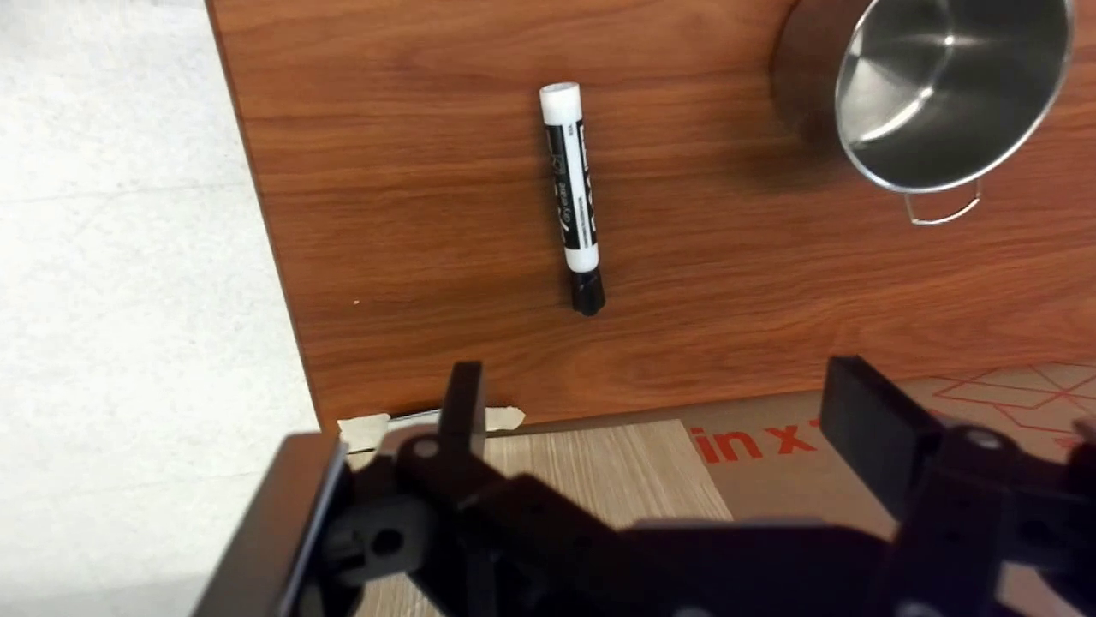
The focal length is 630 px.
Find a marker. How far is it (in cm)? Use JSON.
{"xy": [561, 101], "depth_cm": 27.5}
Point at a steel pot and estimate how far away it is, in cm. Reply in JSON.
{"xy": [914, 78], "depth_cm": 29.7}
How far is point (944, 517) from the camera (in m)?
0.085
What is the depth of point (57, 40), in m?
0.873
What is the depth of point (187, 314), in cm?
108.4
